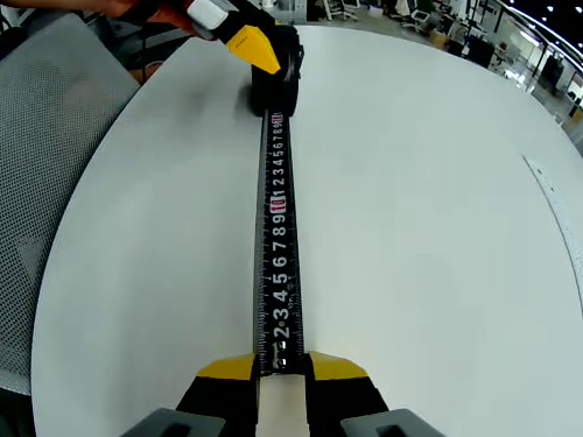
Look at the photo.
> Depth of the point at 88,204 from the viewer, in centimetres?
17.9 centimetres
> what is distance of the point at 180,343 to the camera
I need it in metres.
0.125 metres
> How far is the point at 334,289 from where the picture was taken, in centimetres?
14.7 centimetres
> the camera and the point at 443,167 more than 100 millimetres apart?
yes
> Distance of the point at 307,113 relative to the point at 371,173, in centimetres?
9.6 centimetres
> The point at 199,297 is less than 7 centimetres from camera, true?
no
